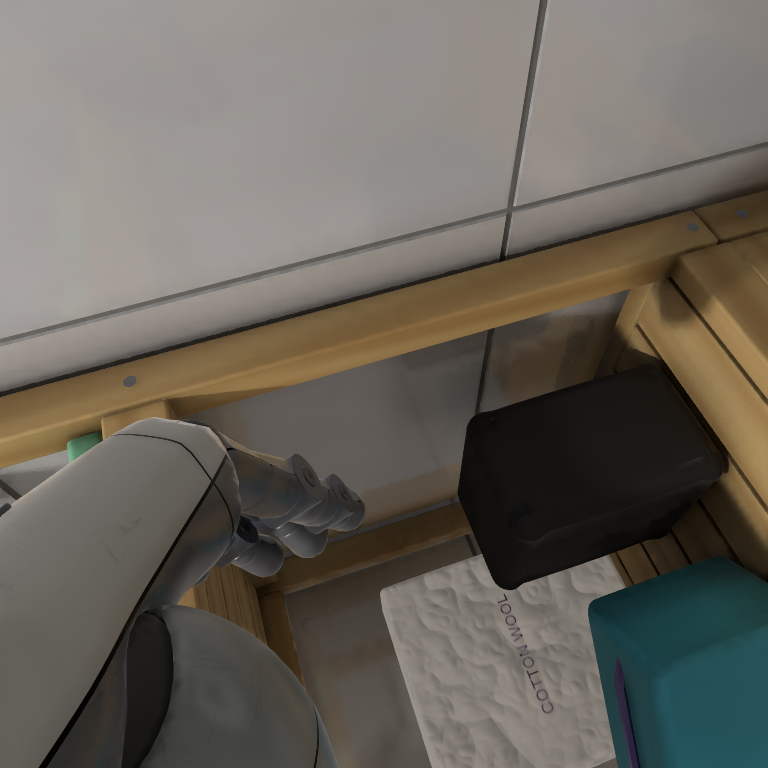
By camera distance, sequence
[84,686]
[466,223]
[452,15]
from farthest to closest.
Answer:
[466,223] > [452,15] > [84,686]

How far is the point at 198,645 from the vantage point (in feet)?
0.300

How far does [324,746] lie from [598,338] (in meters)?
0.389

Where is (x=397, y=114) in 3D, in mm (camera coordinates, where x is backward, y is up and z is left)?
(-254, 107, -5)

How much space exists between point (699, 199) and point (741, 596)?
214 mm

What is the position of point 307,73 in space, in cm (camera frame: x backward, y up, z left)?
(-22.9, 11.1, 2.7)

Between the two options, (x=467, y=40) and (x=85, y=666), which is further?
(x=467, y=40)

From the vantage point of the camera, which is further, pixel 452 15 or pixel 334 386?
pixel 334 386

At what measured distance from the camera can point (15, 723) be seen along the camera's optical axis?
67mm

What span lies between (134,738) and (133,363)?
24.7 cm

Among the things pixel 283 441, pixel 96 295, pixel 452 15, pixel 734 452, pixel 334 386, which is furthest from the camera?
pixel 283 441

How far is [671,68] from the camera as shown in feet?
0.913

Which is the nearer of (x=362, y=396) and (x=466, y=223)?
(x=466, y=223)

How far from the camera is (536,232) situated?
337 millimetres

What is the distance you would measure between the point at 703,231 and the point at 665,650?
215 mm

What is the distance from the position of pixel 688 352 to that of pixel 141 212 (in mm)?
285

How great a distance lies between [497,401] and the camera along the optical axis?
0.475m

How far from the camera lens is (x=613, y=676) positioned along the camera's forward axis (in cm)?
34.1

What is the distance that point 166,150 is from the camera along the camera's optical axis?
0.236 metres

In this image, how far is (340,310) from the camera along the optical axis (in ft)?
1.055

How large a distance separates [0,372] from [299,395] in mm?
156

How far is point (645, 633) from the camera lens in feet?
1.048

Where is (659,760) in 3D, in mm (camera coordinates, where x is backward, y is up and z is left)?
(-313, -184, -135)
